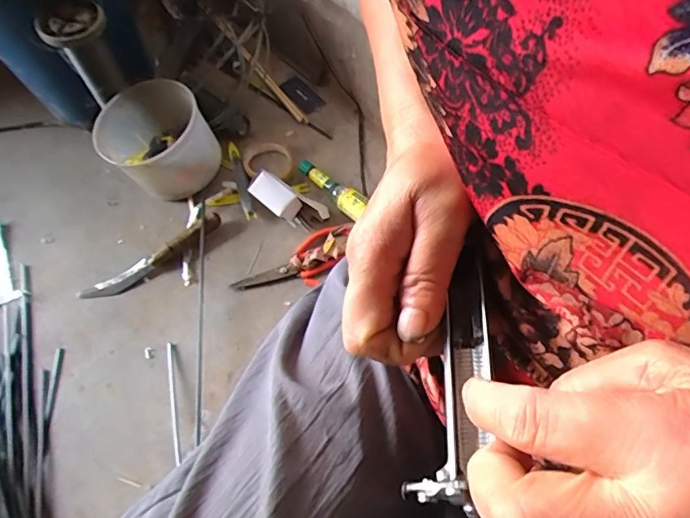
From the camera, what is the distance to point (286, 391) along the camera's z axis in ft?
0.962

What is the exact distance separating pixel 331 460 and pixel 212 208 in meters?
0.587

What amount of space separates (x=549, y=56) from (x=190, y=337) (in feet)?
2.135

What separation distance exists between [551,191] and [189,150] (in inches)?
26.25

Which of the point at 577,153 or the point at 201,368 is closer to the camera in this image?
the point at 577,153

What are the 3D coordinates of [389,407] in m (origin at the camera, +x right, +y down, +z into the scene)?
(0.027, 0.089, 0.291)

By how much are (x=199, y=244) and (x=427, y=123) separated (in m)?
0.590

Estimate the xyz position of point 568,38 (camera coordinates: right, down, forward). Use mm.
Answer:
(70, -69, 149)

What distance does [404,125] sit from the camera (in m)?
0.251

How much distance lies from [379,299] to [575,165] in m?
0.095

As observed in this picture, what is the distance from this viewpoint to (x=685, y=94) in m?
0.132

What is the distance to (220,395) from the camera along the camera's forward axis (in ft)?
2.214

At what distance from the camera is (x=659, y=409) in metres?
0.132

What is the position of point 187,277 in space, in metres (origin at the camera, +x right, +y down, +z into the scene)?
(-0.236, 0.027, 0.749)

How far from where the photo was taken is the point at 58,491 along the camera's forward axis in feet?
2.043

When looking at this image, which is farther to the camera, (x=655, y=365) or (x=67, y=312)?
(x=67, y=312)

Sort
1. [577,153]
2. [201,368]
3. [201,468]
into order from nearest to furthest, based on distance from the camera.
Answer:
[577,153] → [201,468] → [201,368]

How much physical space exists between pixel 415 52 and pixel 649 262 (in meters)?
0.119

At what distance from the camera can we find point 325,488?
0.265 m

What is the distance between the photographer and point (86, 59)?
2.373 ft

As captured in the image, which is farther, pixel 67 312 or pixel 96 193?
pixel 96 193

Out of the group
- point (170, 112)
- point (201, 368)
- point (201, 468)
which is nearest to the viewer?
point (201, 468)

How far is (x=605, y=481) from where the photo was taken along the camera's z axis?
5.33 inches
